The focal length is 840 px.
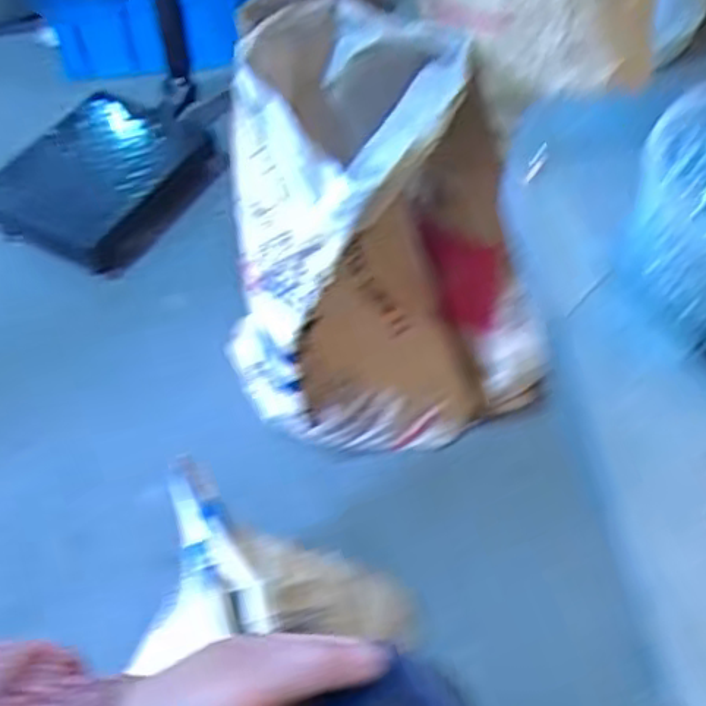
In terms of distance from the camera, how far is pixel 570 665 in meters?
1.18

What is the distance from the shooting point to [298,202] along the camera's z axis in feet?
3.38

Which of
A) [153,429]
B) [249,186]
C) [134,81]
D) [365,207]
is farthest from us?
[134,81]

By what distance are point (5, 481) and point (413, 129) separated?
34.50 inches

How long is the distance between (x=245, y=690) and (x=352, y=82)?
1035mm

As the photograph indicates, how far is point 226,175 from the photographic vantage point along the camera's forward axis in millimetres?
1827

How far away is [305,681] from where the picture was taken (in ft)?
1.03

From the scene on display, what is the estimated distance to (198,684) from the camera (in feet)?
1.02

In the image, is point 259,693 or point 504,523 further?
point 504,523

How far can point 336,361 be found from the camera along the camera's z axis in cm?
128.0

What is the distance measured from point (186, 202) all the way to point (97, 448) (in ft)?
2.11

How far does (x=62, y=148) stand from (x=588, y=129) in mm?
1469

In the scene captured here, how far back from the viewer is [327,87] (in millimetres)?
1226

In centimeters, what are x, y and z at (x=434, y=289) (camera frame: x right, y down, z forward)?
(14.1, -10.9, 146.6)

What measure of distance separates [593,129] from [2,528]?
3.877ft

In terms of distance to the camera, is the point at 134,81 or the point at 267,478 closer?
the point at 267,478

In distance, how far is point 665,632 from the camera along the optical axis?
13.64 inches

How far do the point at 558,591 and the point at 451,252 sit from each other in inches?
22.20

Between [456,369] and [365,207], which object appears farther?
[456,369]

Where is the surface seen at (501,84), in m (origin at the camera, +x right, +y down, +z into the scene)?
(0.215, -0.387, 1.241)

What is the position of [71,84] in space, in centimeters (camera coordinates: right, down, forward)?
(-67.0, -63.7, 206.4)

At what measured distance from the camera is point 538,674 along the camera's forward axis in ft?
3.92

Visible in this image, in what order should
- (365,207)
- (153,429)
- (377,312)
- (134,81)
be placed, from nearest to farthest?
(365,207) → (377,312) → (153,429) → (134,81)
